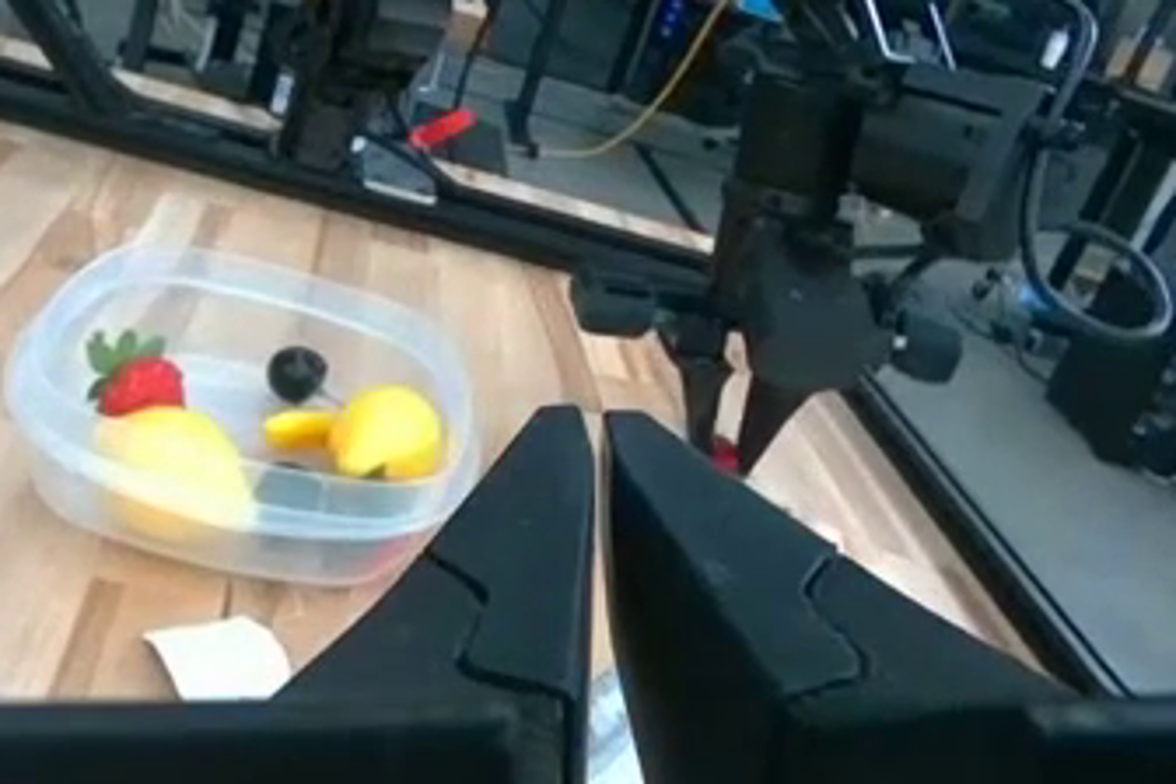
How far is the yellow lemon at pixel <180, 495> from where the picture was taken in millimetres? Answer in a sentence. Along the camera's viewing axis, the yellow lemon at pixel <180, 495> is 372 millimetres out.
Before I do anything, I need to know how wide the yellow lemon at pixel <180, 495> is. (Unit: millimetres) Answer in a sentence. The yellow lemon at pixel <180, 495> is approximately 42 millimetres in width.
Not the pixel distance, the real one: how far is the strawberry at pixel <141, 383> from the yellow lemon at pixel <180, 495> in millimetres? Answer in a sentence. The Euclidean distance from the strawberry at pixel <141, 383> to the yellow lemon at pixel <180, 495> measures 62 millimetres.
